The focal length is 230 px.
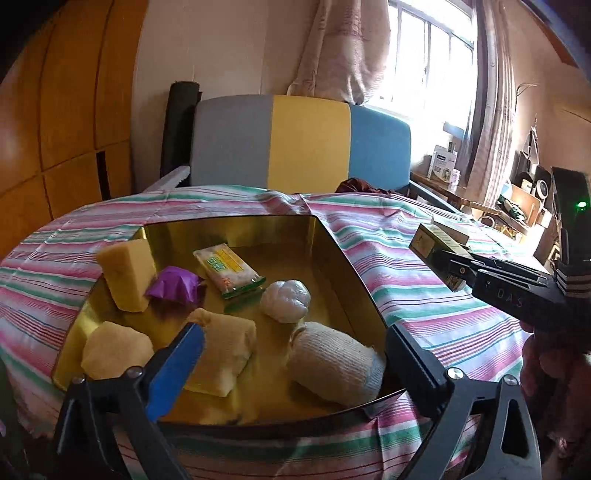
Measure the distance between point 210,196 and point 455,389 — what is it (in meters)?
0.554

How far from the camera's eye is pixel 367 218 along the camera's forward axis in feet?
1.608

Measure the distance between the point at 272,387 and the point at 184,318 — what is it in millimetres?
120

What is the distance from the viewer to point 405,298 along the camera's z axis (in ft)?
0.886

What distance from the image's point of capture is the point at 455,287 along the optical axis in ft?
0.540

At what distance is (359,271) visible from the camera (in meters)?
0.332

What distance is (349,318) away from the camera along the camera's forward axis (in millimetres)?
232

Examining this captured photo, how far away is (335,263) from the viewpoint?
0.271 metres

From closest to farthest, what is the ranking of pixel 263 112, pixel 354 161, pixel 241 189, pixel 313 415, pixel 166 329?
pixel 313 415
pixel 166 329
pixel 241 189
pixel 263 112
pixel 354 161

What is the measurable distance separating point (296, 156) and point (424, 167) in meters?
1.019

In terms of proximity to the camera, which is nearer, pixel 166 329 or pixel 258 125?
pixel 166 329

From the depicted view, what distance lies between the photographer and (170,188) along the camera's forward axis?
72.1cm

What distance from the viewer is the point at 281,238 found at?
34.9 cm

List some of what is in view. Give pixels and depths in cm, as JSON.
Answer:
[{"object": "gold box", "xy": [335, 283], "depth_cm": 27.0}]

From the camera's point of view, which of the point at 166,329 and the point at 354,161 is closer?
the point at 166,329

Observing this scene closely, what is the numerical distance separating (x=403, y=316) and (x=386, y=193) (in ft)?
2.107

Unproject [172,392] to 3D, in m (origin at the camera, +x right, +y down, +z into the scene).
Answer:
(-0.050, 0.055, 0.071)

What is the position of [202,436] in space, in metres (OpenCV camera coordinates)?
(-0.067, 0.131, 0.119)
